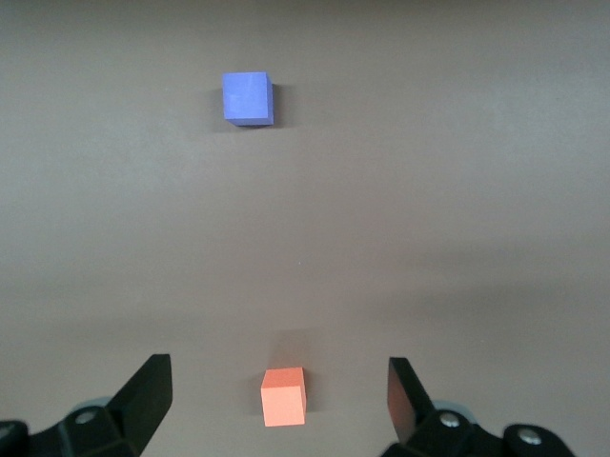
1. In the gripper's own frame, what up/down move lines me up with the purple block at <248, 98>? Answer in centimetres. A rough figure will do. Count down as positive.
-20
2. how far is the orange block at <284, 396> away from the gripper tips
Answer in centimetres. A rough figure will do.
44
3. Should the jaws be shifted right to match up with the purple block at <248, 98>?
nope
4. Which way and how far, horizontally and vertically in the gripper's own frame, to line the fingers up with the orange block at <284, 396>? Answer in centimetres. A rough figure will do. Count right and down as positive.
(-2, 24)
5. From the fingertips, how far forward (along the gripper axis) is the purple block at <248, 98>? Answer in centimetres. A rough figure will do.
35
